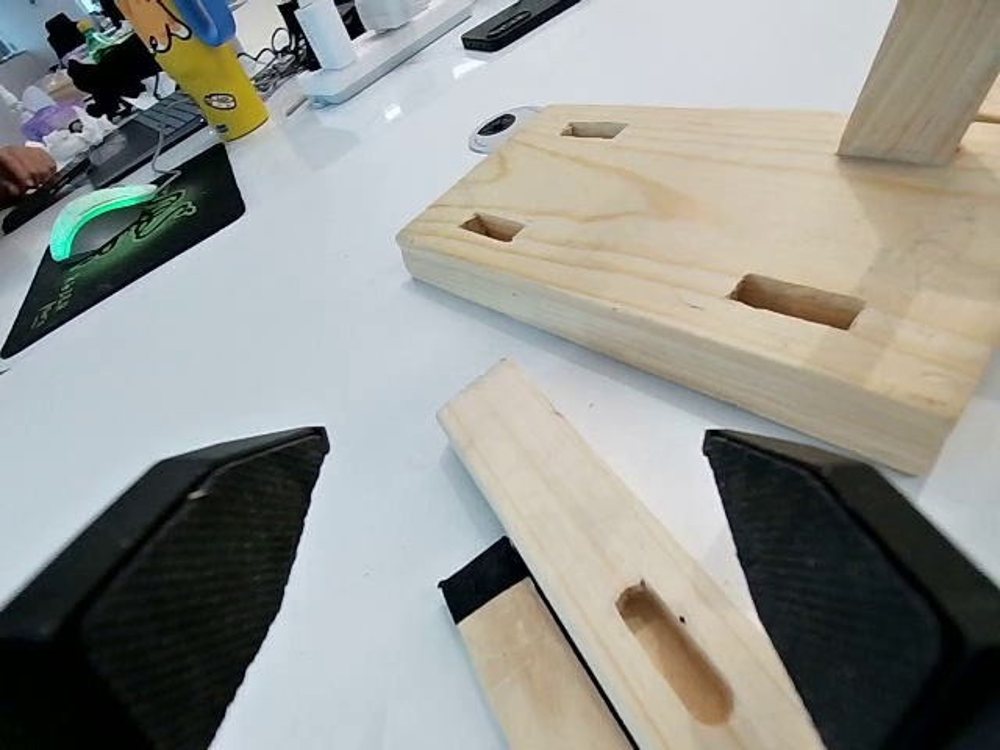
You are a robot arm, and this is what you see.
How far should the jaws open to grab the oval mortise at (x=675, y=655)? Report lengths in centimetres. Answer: It's about 1.0 cm across.
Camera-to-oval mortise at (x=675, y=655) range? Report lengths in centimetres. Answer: Approximately 11.0 cm.
